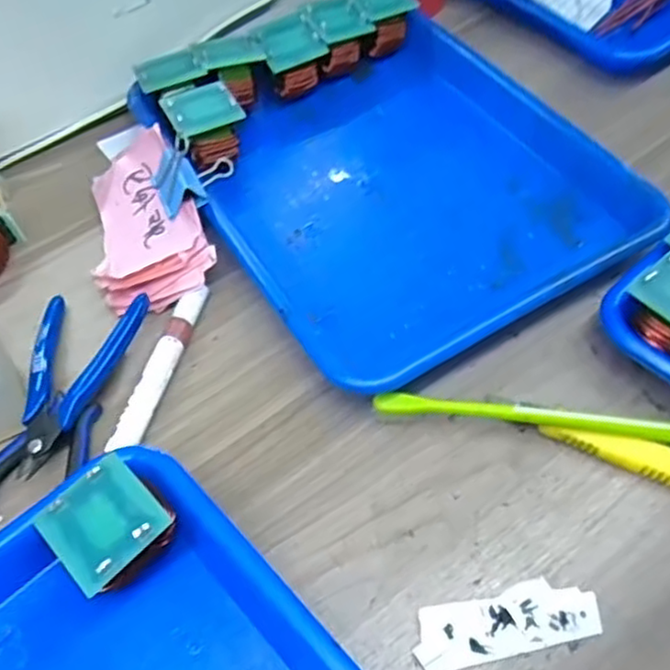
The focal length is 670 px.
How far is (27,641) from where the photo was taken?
11.95 inches

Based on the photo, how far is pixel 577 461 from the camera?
1.162ft

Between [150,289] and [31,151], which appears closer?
[150,289]

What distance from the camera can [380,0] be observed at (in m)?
0.541

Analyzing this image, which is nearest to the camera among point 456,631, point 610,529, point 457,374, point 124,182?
point 456,631

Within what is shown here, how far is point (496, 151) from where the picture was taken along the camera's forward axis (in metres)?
0.500

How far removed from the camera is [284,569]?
325 millimetres

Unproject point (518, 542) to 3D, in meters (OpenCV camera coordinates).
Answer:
(0.089, 0.101, 0.330)

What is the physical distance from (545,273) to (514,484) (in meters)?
0.132

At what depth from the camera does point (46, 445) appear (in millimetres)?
345

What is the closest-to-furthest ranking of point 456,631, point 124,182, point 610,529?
point 456,631, point 610,529, point 124,182

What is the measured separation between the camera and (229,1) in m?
0.537

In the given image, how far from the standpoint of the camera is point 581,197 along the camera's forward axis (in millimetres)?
464

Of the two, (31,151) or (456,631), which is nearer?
(456,631)

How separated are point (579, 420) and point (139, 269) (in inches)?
10.35

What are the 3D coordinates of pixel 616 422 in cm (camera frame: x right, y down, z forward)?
(14.1, 4.4, 34.2)

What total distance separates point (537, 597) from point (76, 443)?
24.2 centimetres

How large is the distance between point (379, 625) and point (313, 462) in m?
0.087

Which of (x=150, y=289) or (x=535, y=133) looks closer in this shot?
(x=150, y=289)

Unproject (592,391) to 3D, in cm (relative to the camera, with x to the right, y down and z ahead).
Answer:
(14.4, 3.2, 38.1)

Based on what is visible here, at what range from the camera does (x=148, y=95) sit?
0.483 meters

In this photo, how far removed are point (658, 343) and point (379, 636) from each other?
0.211 m

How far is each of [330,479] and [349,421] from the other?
0.113ft
